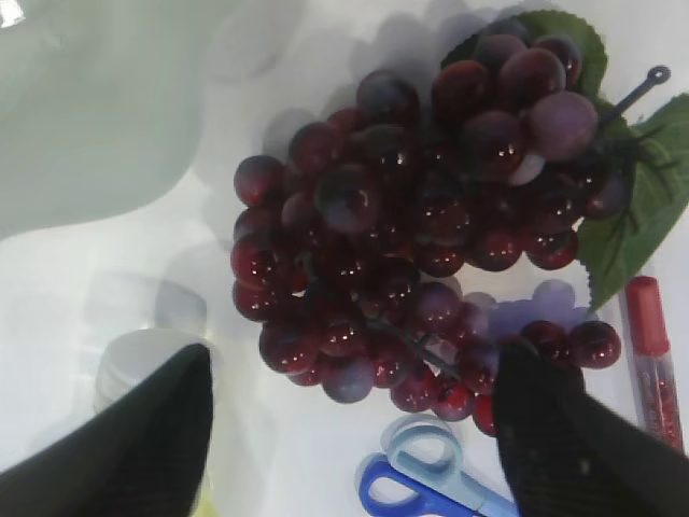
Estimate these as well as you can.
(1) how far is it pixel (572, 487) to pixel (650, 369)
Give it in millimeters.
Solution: 176 mm
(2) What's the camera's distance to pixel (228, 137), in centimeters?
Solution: 19.1 cm
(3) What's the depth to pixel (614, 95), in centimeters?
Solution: 20.4 cm
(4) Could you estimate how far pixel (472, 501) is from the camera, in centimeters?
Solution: 24.3 cm
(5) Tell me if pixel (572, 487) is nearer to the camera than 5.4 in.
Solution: yes
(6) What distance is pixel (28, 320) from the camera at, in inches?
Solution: 7.9 in
